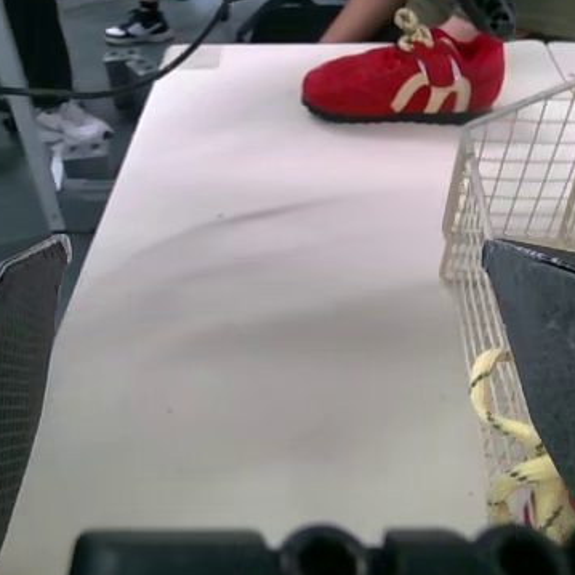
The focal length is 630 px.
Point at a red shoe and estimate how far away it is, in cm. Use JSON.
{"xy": [431, 77], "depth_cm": 48.9}
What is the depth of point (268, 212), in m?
0.433
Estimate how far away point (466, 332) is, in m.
0.334
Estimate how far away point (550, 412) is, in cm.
8.1
